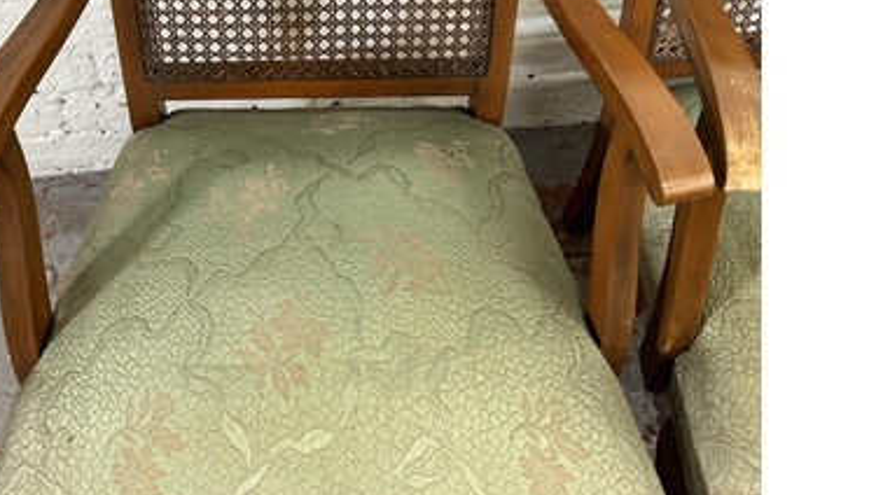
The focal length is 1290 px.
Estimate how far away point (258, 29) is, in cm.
129.6
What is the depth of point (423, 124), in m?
1.28
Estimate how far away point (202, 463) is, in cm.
101.5
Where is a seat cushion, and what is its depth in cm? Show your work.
Pixel: (318, 363)
Opposite edges: (33, 372), (599, 353)
Size in pixels = √((599 - 33)² + (372 - 353)²) = 566 px
Physical size ≈ 46.4 cm
Distance = focal length × physical size / size in pixels = 1290 × 46.4 / 566 = 105.8 cm
